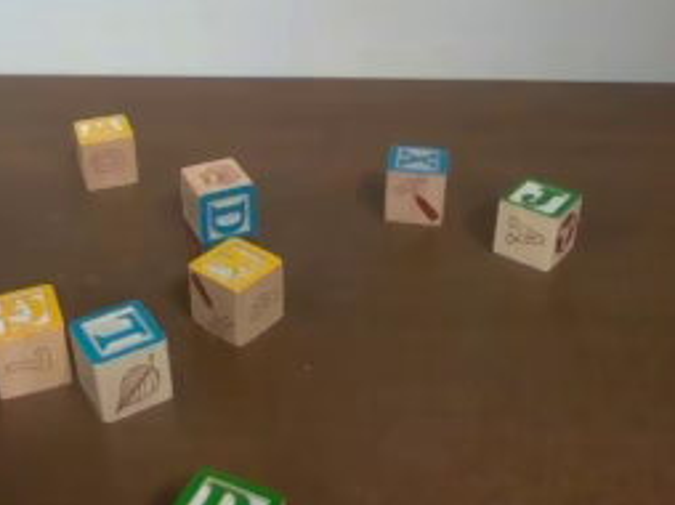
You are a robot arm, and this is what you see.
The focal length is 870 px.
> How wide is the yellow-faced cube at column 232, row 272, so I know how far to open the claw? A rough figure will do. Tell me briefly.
It measures about 0.04 m.
